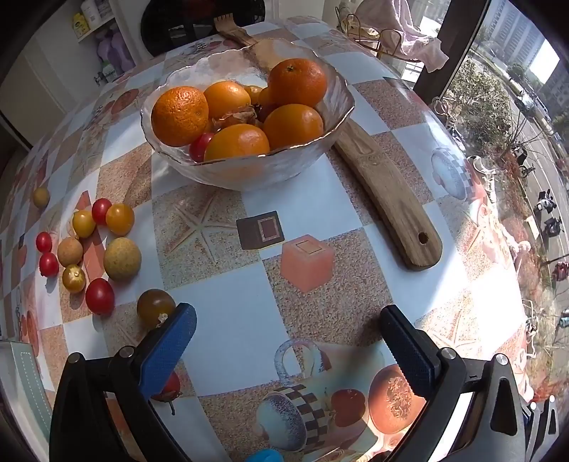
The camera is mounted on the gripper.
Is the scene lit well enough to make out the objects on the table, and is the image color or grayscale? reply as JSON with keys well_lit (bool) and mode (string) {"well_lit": true, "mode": "color"}
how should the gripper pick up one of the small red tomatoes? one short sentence Grip it gently from both sides with low force so it doesn't get crushed or roll away.
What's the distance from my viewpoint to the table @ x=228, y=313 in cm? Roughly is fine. Approx. 11 centimetres.
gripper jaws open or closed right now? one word Open
